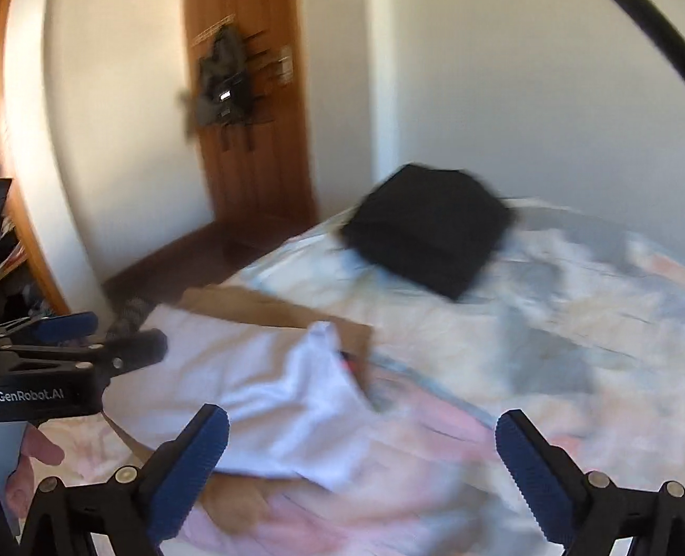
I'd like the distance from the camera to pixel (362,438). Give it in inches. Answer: 10.9
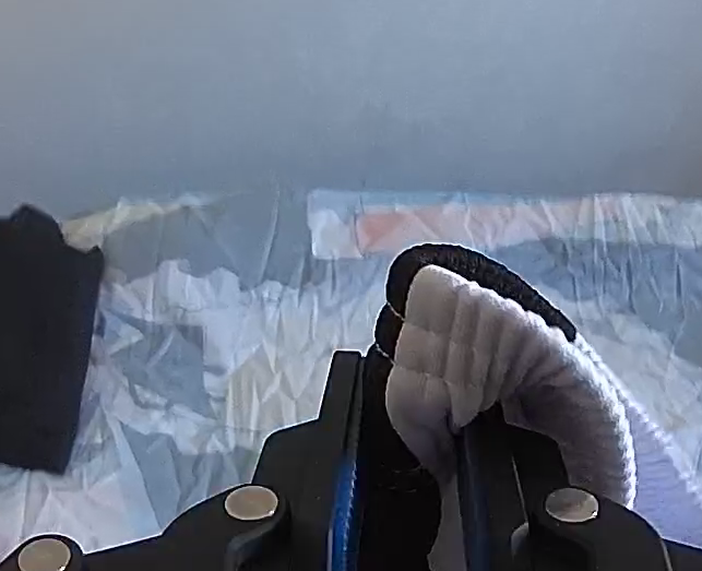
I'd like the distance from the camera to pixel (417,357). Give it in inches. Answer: 3.9
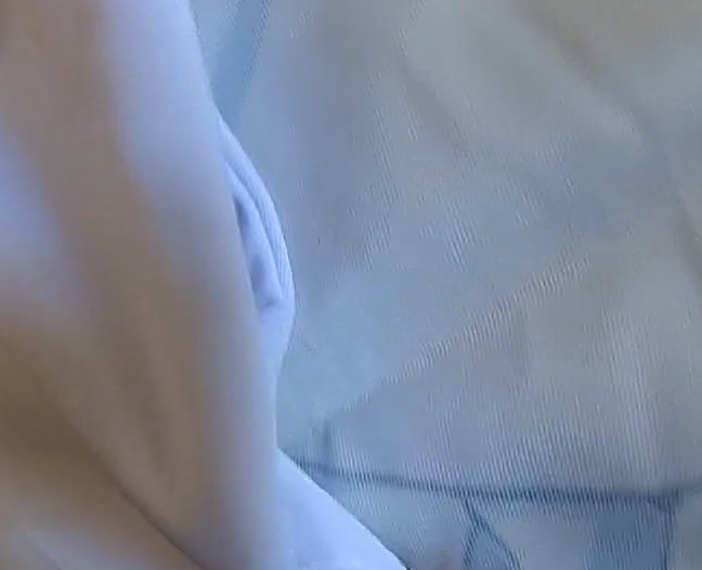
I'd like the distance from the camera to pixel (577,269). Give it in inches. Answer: 4.1
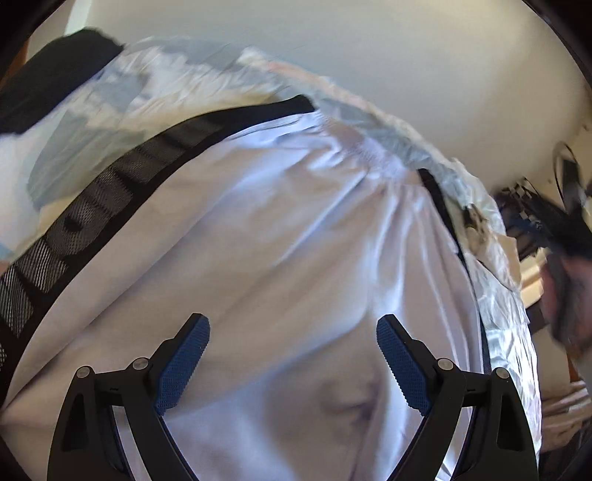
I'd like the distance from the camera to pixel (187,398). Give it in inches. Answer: 3.9
